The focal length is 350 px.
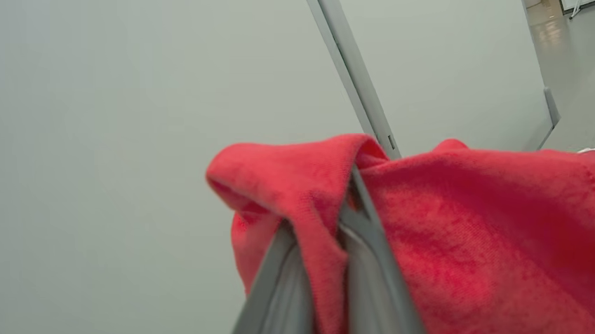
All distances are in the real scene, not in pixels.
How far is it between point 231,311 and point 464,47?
36.49 inches

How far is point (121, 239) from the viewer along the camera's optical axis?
46.0 centimetres

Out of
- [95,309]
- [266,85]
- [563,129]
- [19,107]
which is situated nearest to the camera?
[19,107]

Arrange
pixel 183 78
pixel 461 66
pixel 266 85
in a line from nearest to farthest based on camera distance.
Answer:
pixel 183 78 → pixel 266 85 → pixel 461 66

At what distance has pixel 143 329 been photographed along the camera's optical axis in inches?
18.79

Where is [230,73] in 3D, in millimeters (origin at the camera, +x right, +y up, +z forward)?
(-106, 152, 546)

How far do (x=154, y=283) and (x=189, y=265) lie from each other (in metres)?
0.051

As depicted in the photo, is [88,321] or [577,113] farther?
[577,113]

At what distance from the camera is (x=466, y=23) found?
0.968 m

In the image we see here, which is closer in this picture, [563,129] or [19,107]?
[19,107]

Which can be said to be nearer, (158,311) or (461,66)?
(158,311)

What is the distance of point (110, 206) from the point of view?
0.451 m

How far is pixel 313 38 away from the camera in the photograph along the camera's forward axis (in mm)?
647

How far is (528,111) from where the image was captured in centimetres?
119.6

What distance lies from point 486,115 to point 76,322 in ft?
3.618

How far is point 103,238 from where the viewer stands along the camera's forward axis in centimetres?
44.8

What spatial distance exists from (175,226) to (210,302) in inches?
5.12

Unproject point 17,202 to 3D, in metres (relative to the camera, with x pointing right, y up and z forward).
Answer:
(-0.315, -0.039, 0.394)

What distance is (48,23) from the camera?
40.5cm

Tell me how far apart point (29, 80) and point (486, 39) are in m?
1.163

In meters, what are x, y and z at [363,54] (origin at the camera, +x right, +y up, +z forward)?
(0.146, 0.248, 0.725)

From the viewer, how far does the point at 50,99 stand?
0.409 metres

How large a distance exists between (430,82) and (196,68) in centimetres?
61.0
